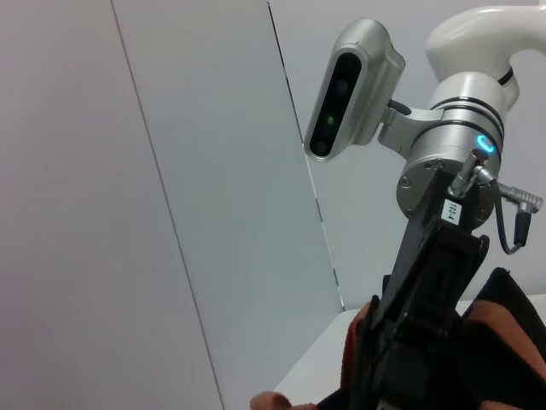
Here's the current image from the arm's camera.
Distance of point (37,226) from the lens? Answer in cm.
44.8cm
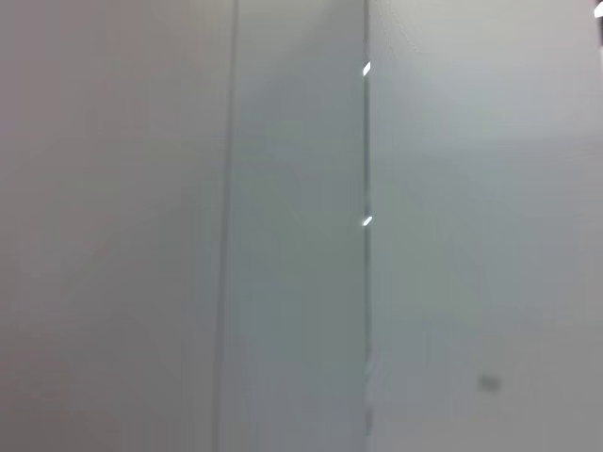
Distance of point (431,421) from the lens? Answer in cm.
93.3cm
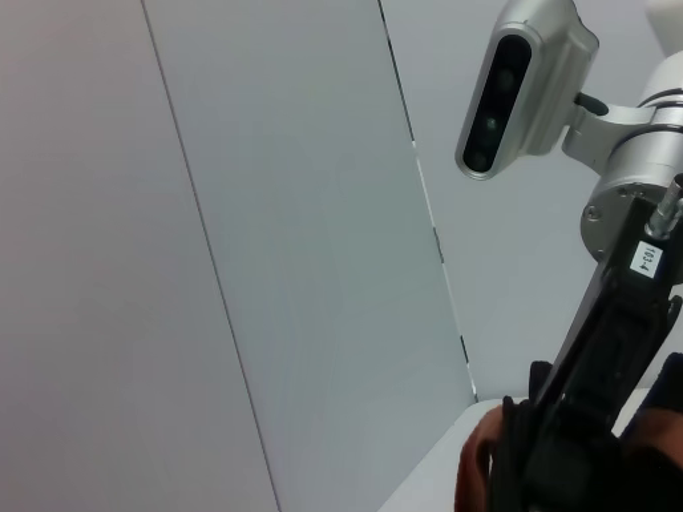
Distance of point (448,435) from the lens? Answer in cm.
91.3cm
